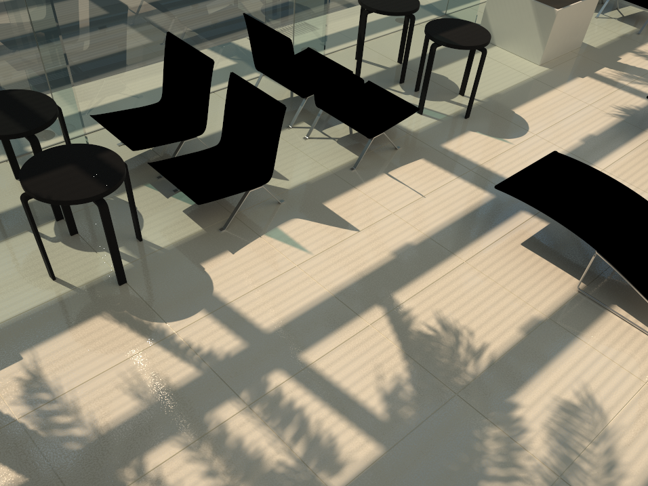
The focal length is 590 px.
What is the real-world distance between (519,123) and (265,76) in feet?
9.50

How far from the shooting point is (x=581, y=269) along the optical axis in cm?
499

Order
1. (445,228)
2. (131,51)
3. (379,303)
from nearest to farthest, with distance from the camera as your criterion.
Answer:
(379,303)
(445,228)
(131,51)

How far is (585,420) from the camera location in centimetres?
378

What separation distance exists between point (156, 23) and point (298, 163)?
1832mm

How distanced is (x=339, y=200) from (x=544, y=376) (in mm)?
2388

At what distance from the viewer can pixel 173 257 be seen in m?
4.72

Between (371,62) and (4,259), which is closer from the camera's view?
(4,259)

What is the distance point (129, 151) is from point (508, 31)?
513cm

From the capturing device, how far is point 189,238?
4918mm

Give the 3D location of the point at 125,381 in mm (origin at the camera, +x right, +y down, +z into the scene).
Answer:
(-1299, 891, 3761)

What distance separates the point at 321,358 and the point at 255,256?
1.16 m

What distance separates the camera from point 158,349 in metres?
3.99

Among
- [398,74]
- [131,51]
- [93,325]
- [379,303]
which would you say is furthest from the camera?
[398,74]

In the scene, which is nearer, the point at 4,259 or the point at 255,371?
the point at 255,371

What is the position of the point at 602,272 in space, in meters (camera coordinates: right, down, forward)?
(2.33, 0.25, 4.98)

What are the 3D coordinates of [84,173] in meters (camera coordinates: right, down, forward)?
(-1.62, -0.45, 4.15)

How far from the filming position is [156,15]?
5956 mm

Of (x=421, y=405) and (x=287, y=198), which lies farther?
(x=287, y=198)

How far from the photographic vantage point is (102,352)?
3.93m

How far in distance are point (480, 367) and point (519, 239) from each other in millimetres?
1581

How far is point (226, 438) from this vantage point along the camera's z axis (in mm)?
3480

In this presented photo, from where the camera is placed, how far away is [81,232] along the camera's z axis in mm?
4872
